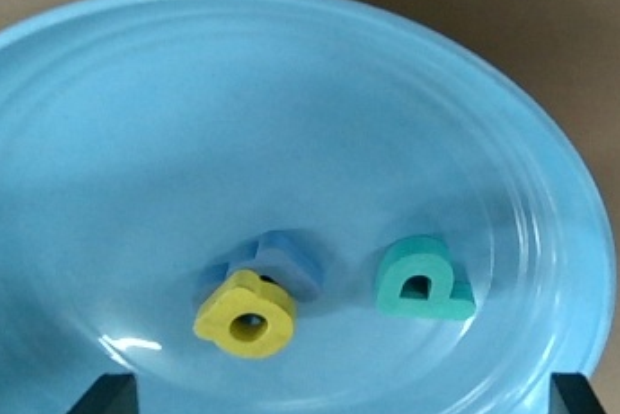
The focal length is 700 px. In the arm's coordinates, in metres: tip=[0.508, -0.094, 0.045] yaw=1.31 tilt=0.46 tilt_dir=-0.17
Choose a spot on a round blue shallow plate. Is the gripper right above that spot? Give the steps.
Round blue shallow plate: at (70, 184)
Where the gripper would land: (347, 257)
Error right in the image ~ -0.073 m
Error up in the image ~ 0.030 m
Image right, in the arm's axes = (cos(yaw), sin(yaw)) = (cos(1.31), sin(1.31)) = (0.258, 0.966)
Image up, in the arm's axes = (-sin(yaw), cos(yaw)) = (-0.966, 0.258)
Move = error right * image right + error up * image up = -0.073 * (0.258, 0.966) + 0.030 * (-0.966, 0.258) = (-0.048, -0.063) m
Target = tip + move = (0.508, -0.094) + (-0.048, -0.063) = (0.460, -0.157) m
Distance to move = sqrt((-0.048)**2 + (-0.063)**2) = 0.079 m
Lined up (within 0.02 m)? 0.079 >= 0.02, so no
